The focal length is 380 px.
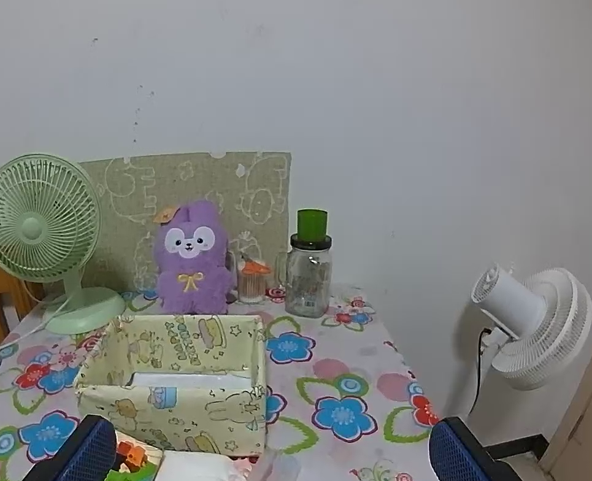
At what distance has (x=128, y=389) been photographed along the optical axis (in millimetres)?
311

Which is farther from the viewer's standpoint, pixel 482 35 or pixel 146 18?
pixel 482 35

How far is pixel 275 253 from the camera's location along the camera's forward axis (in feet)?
2.573

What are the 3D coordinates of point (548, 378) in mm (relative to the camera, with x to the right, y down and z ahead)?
(525, 251, 609)

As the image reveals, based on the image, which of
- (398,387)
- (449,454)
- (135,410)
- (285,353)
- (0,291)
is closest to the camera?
(449,454)

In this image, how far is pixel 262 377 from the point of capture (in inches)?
13.60

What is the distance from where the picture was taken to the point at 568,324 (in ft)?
1.929

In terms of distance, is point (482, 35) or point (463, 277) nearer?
point (482, 35)

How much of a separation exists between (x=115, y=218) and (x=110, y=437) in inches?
27.97

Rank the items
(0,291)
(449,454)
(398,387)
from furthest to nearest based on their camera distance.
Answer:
1. (0,291)
2. (398,387)
3. (449,454)

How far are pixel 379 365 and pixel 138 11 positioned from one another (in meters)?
0.780

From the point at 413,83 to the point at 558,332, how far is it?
0.575 meters

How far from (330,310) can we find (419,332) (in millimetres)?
313

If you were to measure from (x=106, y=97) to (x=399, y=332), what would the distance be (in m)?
0.835

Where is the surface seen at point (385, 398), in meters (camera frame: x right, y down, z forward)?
(0.123, 0.206, 0.462)

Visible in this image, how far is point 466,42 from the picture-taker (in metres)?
0.699

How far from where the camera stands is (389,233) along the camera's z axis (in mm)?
804

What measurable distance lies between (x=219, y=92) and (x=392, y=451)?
2.161ft

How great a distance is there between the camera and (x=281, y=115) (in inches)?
27.87

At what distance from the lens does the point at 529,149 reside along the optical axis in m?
0.785

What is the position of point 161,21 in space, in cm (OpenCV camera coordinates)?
(-24.6, -44.2, 61.8)

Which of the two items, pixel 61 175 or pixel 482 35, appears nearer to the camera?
pixel 61 175

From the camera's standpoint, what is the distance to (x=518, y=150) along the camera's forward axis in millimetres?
784
